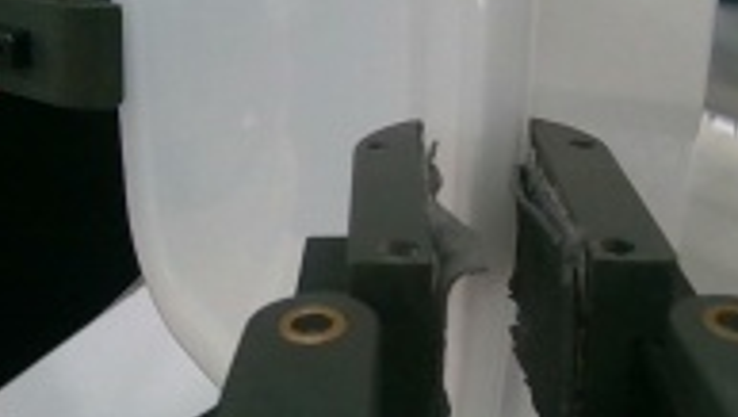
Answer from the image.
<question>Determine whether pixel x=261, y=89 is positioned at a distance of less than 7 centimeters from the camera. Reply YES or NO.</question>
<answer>NO</answer>
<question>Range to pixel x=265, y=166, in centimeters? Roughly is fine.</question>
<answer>16 centimeters</answer>
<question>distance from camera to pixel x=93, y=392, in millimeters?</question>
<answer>539 millimeters</answer>
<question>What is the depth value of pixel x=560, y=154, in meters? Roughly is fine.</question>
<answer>0.09 meters</answer>
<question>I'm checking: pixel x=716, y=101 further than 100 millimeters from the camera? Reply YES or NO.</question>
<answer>YES</answer>
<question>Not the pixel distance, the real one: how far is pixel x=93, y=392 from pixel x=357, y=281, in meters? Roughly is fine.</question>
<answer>0.51 meters</answer>
